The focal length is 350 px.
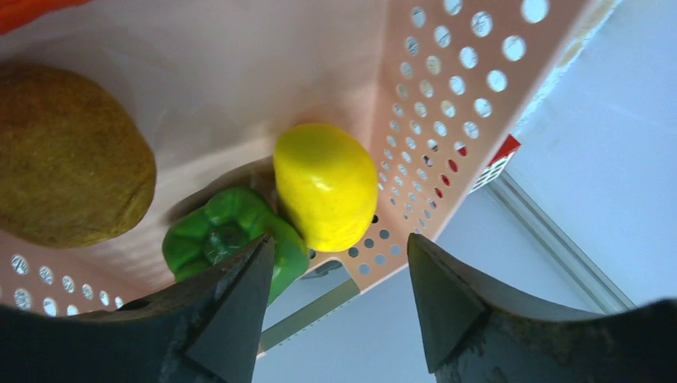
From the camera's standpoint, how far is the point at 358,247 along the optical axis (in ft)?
0.88

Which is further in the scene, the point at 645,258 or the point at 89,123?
the point at 645,258

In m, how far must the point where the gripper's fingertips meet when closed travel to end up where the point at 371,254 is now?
0.12

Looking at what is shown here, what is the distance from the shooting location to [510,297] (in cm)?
7.5

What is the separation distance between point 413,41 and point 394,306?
0.35 metres

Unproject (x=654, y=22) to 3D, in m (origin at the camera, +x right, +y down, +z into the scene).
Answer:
(0.290, -0.161, 0.318)

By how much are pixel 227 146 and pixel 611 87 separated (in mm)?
407

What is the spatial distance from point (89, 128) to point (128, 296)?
16.5 cm

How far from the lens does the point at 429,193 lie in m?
0.22

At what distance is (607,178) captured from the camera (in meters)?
0.41

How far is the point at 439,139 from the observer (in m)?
0.18

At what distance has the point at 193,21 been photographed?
123 millimetres

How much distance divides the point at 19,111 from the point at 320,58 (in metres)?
0.12

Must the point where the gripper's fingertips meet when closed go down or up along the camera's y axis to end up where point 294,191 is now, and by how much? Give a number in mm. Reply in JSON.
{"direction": "up", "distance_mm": 21}

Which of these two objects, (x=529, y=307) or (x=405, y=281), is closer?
(x=529, y=307)

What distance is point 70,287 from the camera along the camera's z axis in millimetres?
170

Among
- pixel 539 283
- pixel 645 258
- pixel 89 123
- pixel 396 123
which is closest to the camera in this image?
pixel 89 123

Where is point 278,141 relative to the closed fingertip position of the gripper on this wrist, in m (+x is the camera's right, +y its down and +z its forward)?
(-0.034, -0.048, 0.041)

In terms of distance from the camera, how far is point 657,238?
385mm

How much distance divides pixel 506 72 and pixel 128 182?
140mm

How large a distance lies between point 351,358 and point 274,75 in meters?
0.35

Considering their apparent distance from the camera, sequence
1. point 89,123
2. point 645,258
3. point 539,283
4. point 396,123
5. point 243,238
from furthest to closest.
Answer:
1. point 539,283
2. point 645,258
3. point 396,123
4. point 243,238
5. point 89,123

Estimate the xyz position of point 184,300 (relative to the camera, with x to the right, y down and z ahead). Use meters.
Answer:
(-0.034, 0.023, 0.074)

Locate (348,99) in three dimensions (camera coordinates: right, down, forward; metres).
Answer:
(0.004, -0.058, 0.207)

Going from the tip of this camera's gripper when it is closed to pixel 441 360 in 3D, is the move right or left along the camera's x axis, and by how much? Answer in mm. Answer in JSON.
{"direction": "right", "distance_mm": 29}

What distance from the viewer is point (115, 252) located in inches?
7.95

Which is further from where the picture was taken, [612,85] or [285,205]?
[612,85]
